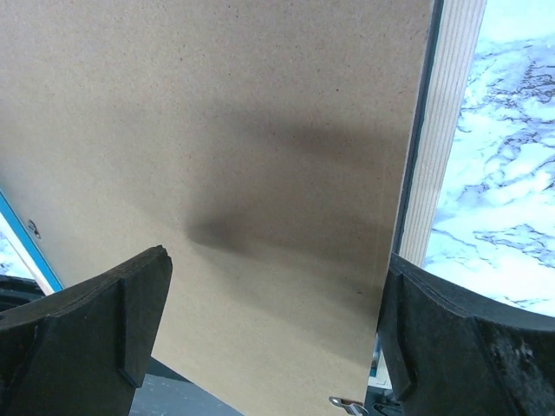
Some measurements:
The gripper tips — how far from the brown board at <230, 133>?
Around 5.7cm.
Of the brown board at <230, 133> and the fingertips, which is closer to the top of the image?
The brown board at <230, 133>.
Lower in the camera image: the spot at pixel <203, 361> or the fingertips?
The spot at pixel <203, 361>.
